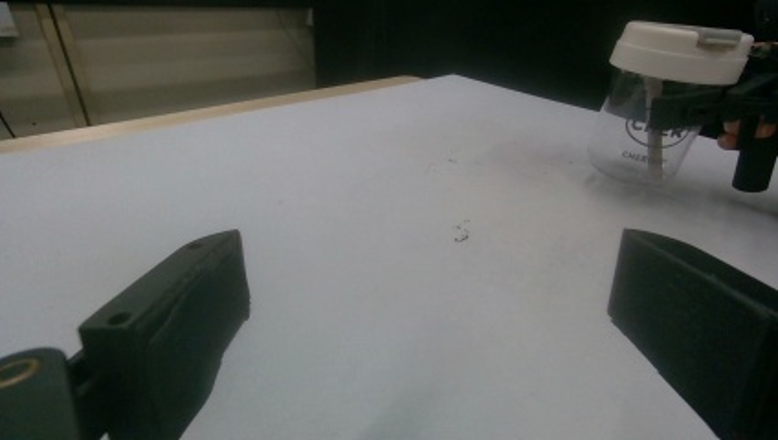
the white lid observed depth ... 10.4 inches.
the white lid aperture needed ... 1.4 inches.
